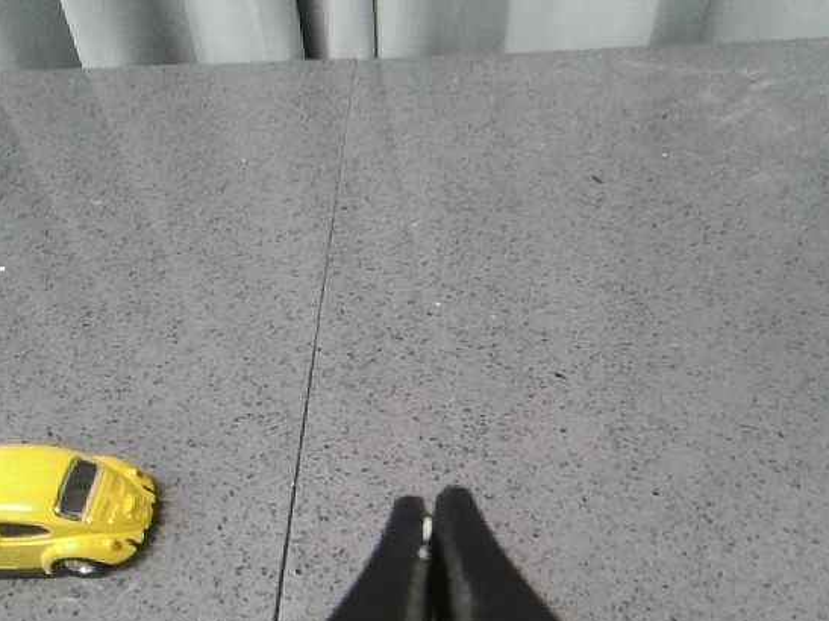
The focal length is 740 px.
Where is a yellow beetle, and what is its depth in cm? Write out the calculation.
Pixel: (29, 506)
Edges: (51, 447), (51, 573)
Size in the image = 573 - 447 = 126 px
Actual size: about 4.8 cm
Distance from the camera = focal length * actual size / size in the image = 740 * 4.8 / 126 = 28.2 cm
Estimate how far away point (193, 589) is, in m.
0.293
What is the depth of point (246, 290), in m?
0.416
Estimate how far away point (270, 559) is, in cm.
30.1
